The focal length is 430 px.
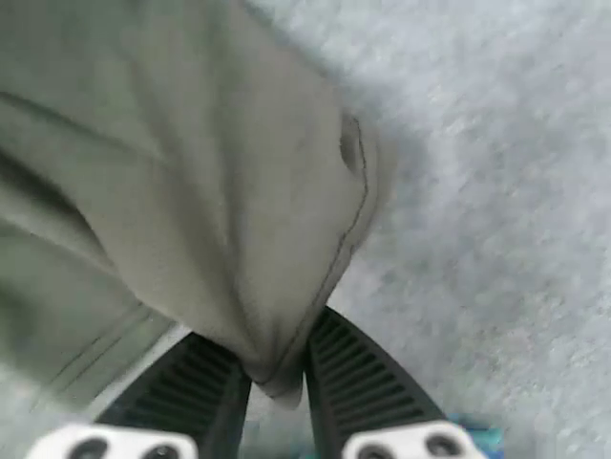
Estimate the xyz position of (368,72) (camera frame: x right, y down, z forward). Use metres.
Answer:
(0.022, -0.066, 0.180)

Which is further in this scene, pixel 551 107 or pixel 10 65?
pixel 551 107

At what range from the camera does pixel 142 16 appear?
153 millimetres

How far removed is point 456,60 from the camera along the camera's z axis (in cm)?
18.5

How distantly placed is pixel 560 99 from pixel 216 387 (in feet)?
0.640

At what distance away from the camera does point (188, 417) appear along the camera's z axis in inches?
3.22

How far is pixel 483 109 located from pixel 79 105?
0.164m

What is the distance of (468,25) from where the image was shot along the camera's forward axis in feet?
0.596

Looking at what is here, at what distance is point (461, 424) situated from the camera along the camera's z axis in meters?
0.243

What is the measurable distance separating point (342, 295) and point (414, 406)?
0.124m

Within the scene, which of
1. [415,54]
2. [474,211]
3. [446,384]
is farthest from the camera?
[446,384]

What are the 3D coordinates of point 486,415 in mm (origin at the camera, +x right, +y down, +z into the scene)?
(98, 105, 246)

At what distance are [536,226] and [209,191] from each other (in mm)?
161

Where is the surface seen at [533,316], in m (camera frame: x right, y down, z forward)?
(0.116, 0.046, 0.231)

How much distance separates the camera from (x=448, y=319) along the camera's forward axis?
0.223 m

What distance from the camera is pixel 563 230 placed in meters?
0.219

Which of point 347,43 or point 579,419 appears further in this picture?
point 579,419

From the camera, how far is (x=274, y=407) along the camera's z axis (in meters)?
0.222

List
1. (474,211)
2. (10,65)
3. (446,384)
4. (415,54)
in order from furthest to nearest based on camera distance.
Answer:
(446,384)
(474,211)
(415,54)
(10,65)

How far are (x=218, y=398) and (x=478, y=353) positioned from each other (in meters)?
0.182

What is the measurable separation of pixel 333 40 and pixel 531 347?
0.190 meters

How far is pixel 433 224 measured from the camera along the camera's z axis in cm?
20.5

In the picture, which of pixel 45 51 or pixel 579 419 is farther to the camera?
pixel 579 419
